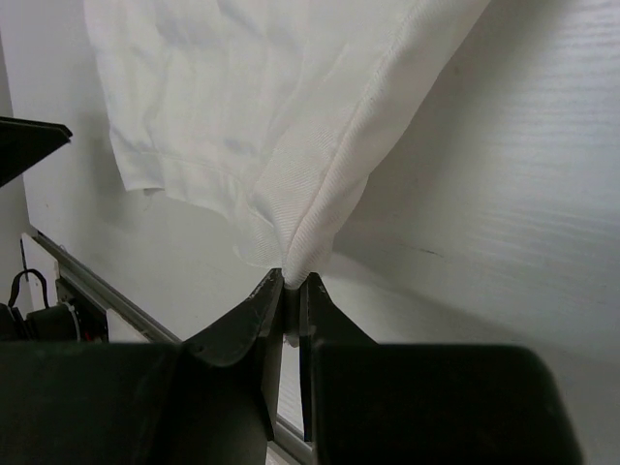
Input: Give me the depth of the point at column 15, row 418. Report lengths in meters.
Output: 0.030 meters
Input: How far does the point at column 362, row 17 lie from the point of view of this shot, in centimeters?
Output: 16.2 centimeters
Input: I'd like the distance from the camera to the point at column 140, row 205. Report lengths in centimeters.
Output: 37.8 centimeters
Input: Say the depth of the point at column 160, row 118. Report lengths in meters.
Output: 0.283 meters
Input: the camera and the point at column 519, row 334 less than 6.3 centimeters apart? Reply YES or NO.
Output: NO
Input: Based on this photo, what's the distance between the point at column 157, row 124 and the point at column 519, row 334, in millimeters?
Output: 273 millimeters
